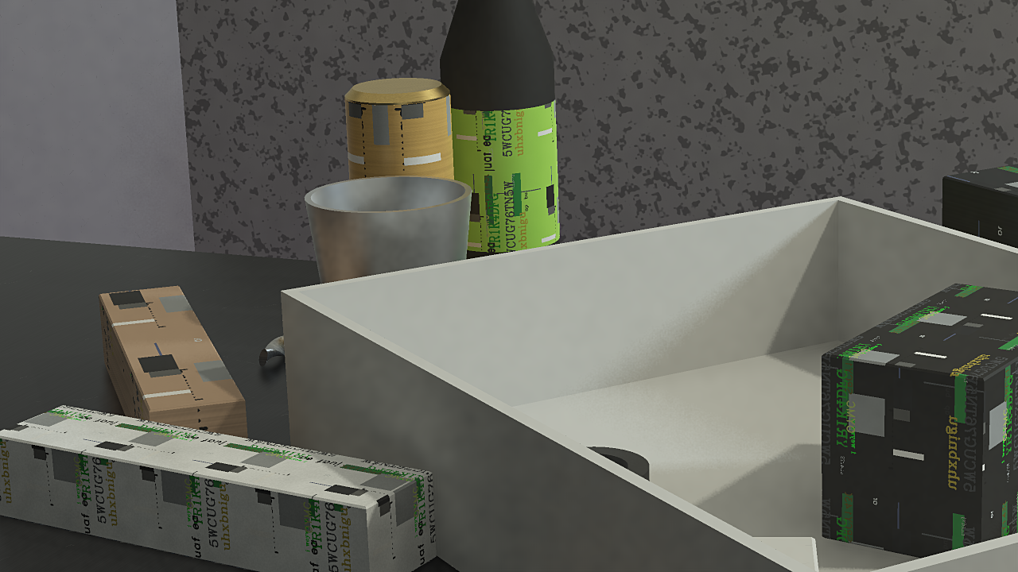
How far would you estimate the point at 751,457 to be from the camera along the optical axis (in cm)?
96.0

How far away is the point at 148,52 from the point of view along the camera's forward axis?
3956mm

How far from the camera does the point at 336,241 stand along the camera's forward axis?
1.036 metres

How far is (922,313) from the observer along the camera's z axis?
896 millimetres

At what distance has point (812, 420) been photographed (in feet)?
3.292

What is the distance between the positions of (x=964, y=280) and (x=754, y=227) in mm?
109

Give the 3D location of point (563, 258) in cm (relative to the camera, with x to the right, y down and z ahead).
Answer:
(2.5, -1.3, 103.5)

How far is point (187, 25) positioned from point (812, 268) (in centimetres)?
78.0

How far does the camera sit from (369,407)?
2.982ft

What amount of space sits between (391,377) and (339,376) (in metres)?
0.053

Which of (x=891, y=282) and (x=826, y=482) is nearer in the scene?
(x=826, y=482)

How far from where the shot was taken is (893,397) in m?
0.834

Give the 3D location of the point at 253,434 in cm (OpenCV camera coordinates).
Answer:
(-11.7, 6.8, 102.5)

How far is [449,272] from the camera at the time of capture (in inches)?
39.67

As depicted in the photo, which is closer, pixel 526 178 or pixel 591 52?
pixel 526 178

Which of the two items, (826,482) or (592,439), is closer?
(826,482)

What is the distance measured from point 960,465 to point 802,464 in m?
0.132
